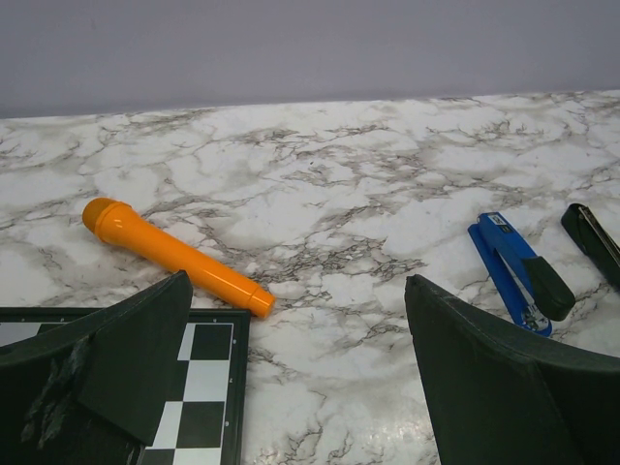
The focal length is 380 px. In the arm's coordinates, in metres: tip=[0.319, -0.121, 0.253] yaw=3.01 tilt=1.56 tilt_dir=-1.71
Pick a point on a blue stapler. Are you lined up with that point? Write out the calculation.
Blue stapler: at (518, 276)
Spot straight below the gripper: (285, 428)
Gap right in the picture: about 0.238 m
Gap up in the picture: about 0.137 m
Picture right, in the arm's axes = (cos(yaw), sin(yaw)) = (cos(3.01), sin(3.01)) = (-0.991, 0.131)
Picture up, in the arm's axes = (-sin(yaw), cos(yaw)) = (-0.131, -0.991)
Move = gap right * picture right + gap up * picture up = 0.238 * (-0.991, 0.131) + 0.137 * (-0.131, -0.991) = (-0.254, -0.105) m
Goal = tip + move = (0.319, -0.121) + (-0.254, -0.105) = (0.065, -0.226) m
Length of the move = sqrt((-0.254)^2 + (-0.105)^2) = 0.275 m
Lined up (within 0.02 m)? 0.275 >= 0.02, so no
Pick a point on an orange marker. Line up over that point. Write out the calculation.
Orange marker: at (175, 254)
Spot straight below the gripper: (285, 428)
Gap right in the picture: about -0.120 m
Gap up in the picture: about 0.156 m
Picture right, in the arm's axes = (cos(yaw), sin(yaw)) = (cos(3.01), sin(3.01)) = (-0.991, 0.131)
Picture up, in the arm's axes = (-sin(yaw), cos(yaw)) = (-0.131, -0.991)
Move = gap right * picture right + gap up * picture up = -0.120 * (-0.991, 0.131) + 0.156 * (-0.131, -0.991) = (0.098, -0.170) m
Goal = tip + move = (0.319, -0.121) + (0.098, -0.170) = (0.417, -0.291) m
Length of the move = sqrt(0.098^2 + (-0.170)^2) = 0.196 m
Lined up before moving (within 0.02 m)? 0.196 >= 0.02, so no
